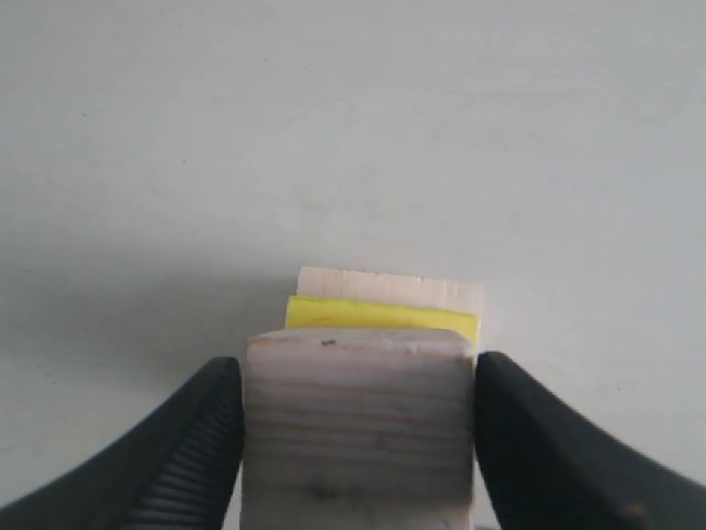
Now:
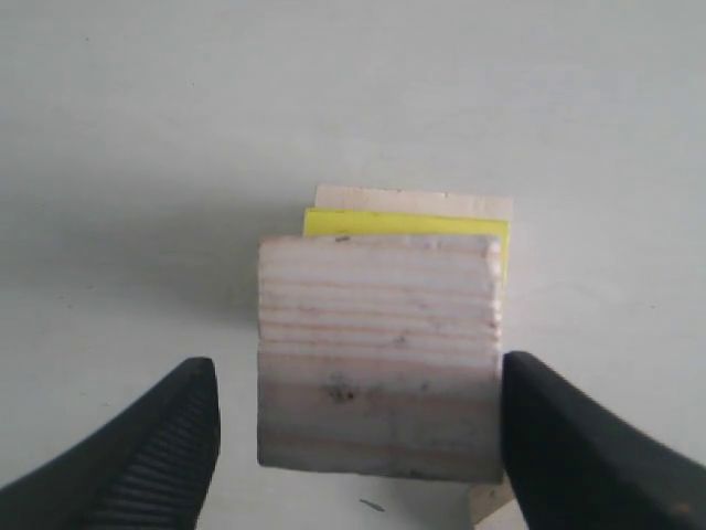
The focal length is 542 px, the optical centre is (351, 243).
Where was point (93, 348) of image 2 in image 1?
[62, 421]
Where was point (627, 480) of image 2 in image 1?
on the gripper
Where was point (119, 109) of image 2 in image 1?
[106, 182]
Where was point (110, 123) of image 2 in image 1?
[97, 195]
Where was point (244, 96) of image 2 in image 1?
[230, 174]
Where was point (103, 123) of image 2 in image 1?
[89, 195]
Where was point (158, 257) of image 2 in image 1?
[135, 329]
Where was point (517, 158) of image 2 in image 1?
[489, 240]
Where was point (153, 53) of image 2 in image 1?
[143, 131]
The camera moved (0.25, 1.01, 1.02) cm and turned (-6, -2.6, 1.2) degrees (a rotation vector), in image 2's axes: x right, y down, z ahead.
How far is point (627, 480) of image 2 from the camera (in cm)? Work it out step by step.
In image 1: it moves with the camera, so can't triangulate
Estimated depth ≈ 7.0 cm
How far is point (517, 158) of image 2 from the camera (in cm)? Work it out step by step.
In image 1: (489, 240)
Lens distortion: small
Without the rotation = (489, 240) rotated by (6, 2.6, -1.2) degrees = (516, 179)
Disparity in y = 179 - 158 = 21 px
Pixels from centre = 179 - 243 = -64 px
Depth = (focal length * move down - pixels from centre * move ahead) / disparity = (542 * 1.01 - (-64) * 1.02) / 21 = (547.42 - (-65.28)) / 21 = 612.7 / 21 = 29.2 cm
